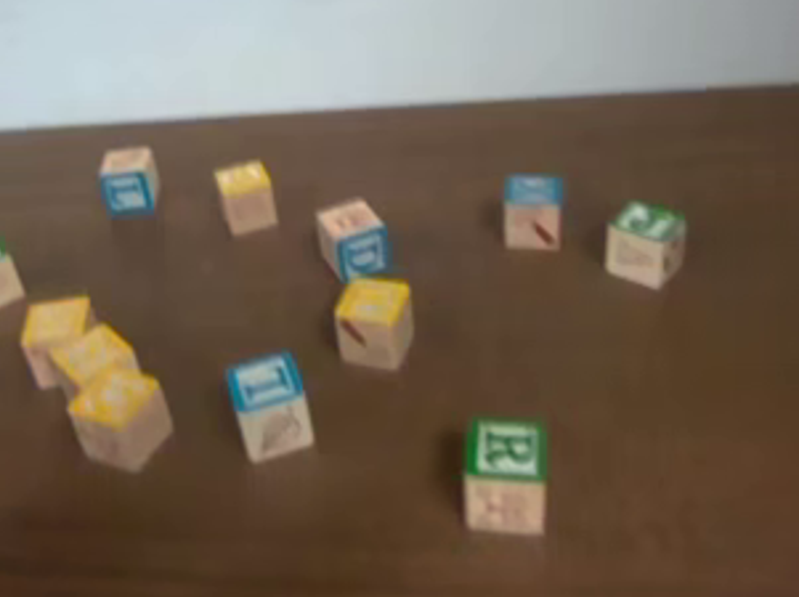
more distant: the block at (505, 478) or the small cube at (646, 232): the small cube
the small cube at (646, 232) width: 39 mm
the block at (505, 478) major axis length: 43 mm
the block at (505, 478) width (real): 30 mm
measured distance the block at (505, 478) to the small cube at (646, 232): 175 mm
